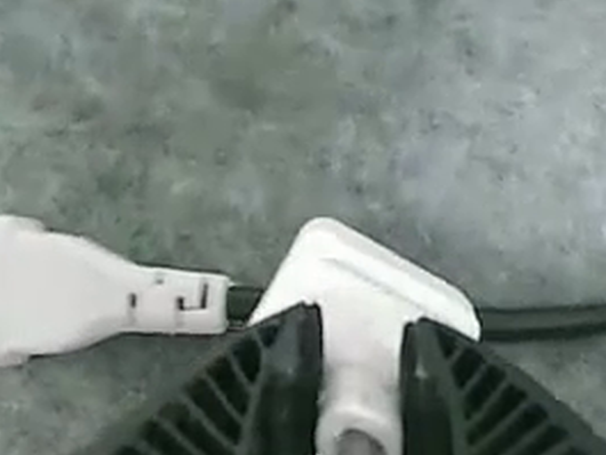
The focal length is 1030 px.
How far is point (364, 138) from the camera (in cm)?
16.6
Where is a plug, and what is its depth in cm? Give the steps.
Position in the image: (53, 291)
Edges: (64, 234), (64, 353)
Size in pixels = 353 - 234 = 119 px
Actual size ≈ 1.8 cm
Distance from the camera = focal length · actual size / size in pixels = 1030 · 1.8 / 119 = 15.6 cm
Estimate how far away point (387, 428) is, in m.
0.114
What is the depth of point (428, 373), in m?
0.111
